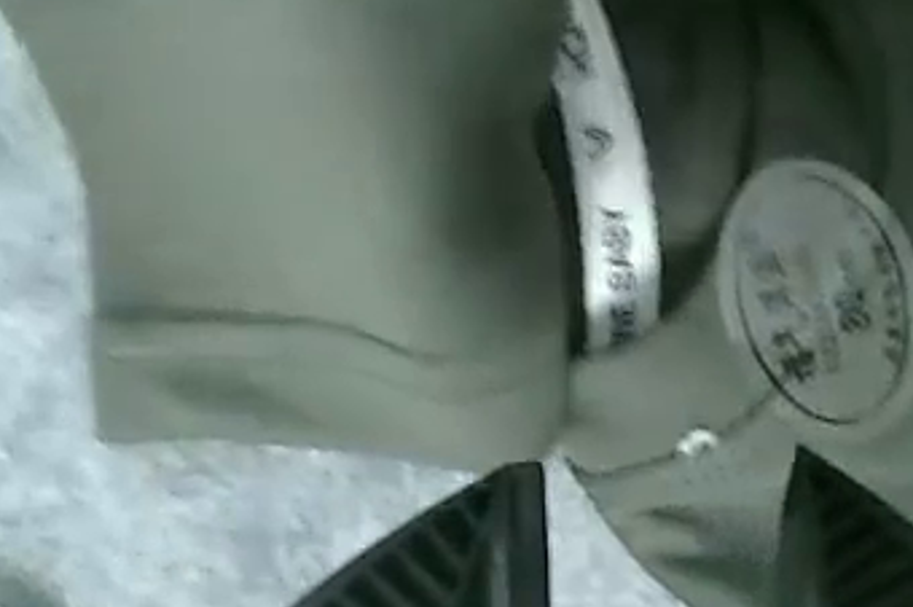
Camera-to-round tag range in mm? ~170 mm
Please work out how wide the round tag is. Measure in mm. ~34 mm
